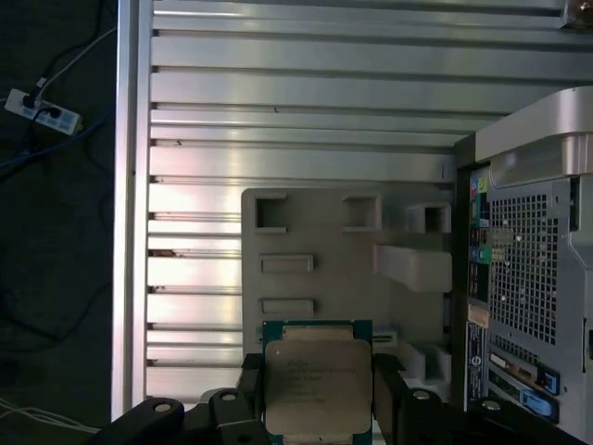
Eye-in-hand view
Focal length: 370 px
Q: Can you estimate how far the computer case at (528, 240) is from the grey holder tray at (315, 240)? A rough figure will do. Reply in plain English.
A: The direct distance between the grey holder tray at (315, 240) and the computer case at (528, 240) works out to 19 cm.
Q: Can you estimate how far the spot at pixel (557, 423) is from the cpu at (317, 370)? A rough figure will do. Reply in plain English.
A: The direct distance between the cpu at (317, 370) and the spot at pixel (557, 423) works out to 22 cm.
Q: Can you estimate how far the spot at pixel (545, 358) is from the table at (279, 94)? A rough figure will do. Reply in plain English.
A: The direct distance between the table at (279, 94) and the spot at pixel (545, 358) works out to 34 cm.
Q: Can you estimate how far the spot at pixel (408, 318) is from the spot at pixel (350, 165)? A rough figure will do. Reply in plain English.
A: The direct distance between the spot at pixel (350, 165) and the spot at pixel (408, 318) works out to 18 cm.
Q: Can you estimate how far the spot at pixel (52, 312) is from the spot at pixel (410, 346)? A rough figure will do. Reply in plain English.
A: The direct distance between the spot at pixel (410, 346) and the spot at pixel (52, 312) works out to 124 cm.
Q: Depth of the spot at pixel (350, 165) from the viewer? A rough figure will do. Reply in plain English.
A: In this image, the depth of the spot at pixel (350, 165) is roughly 40 cm.
